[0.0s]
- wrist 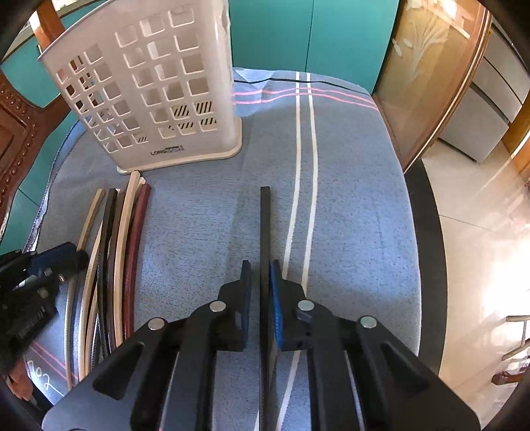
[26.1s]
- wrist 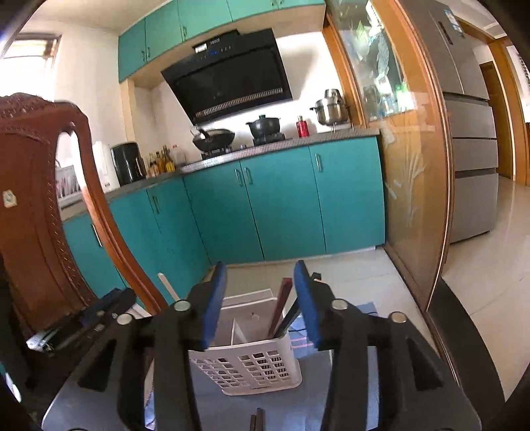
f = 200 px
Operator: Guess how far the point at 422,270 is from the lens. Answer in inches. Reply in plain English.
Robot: The distance from the camera to the point at 422,270 is 27.2 in.
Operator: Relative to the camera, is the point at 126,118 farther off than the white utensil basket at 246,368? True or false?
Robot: true
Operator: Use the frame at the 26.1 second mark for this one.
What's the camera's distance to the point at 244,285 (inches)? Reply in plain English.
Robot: Seen from the camera, the point at 244,285 lies at a depth of 48.4 in.
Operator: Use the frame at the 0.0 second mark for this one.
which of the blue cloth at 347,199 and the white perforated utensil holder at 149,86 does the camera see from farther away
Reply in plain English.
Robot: Out of the blue cloth at 347,199 and the white perforated utensil holder at 149,86, the one further from the camera is the blue cloth.
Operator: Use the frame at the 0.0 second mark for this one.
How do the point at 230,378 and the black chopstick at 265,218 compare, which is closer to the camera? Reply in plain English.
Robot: For the point at 230,378 versus the black chopstick at 265,218, closer to the camera is the point at 230,378.
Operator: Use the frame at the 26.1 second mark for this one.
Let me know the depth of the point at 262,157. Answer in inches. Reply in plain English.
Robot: From where the picture was taken, the point at 262,157 is about 45.6 in away.
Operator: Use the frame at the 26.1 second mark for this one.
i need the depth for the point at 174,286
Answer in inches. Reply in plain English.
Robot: The depth of the point at 174,286 is 41.2 in.
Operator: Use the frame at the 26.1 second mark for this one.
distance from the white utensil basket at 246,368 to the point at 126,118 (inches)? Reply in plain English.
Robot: The distance of the white utensil basket at 246,368 from the point at 126,118 is about 72.5 in.
